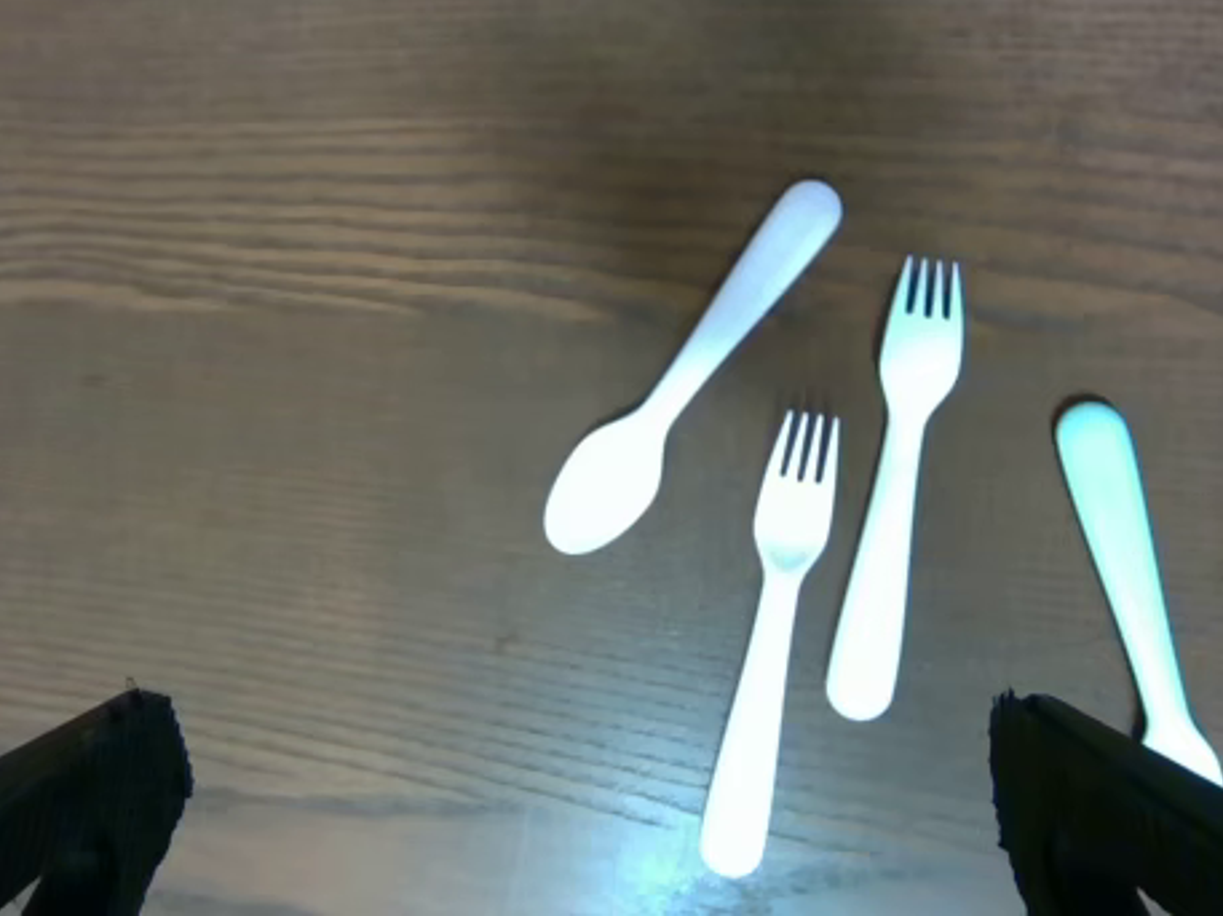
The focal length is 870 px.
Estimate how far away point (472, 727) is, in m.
0.321
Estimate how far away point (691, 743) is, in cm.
30.6
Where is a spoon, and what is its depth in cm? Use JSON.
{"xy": [608, 478], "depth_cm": 31.6}
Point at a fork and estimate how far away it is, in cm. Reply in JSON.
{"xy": [924, 325], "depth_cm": 29.8}
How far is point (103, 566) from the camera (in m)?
0.355
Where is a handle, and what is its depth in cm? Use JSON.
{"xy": [793, 234], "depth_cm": 31.2}
